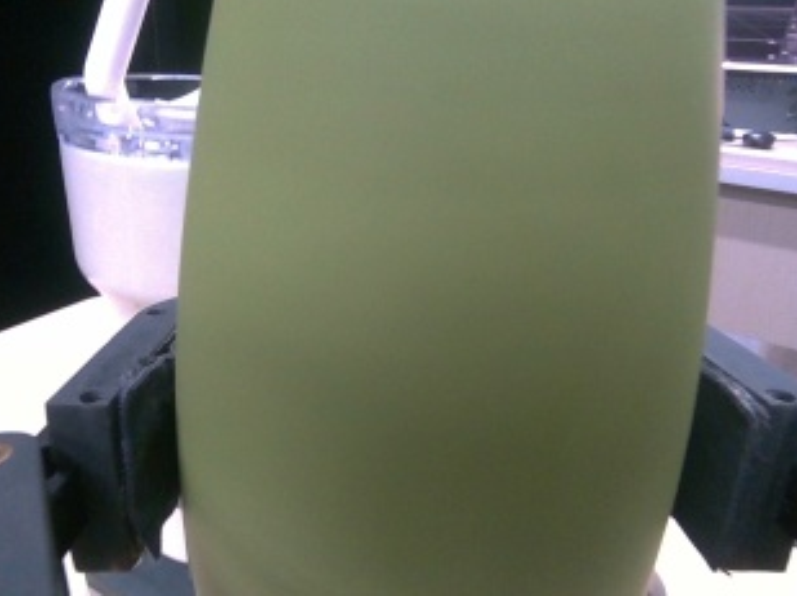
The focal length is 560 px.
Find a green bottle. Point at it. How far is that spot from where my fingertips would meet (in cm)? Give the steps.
Where the fingertips would meet: at (399, 319), depth: about 11.2 cm
Green bottle: at (450, 218), depth: about 5.4 cm
Ahead = object depth - fingertip depth = 5.4 - 11.2 = -5.8 cm
Right of the fingertips: about 0.0 cm
Down from the fingertips: about -1.3 cm
Total distance = sqrt(ahead^2 + right^2 + down^2) = sqrt((-5.8)^2 + 0.0^2 + (-1.3)^2) = 5.9 cm
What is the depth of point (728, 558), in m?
0.073
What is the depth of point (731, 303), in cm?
131.7
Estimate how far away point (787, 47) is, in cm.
143.0
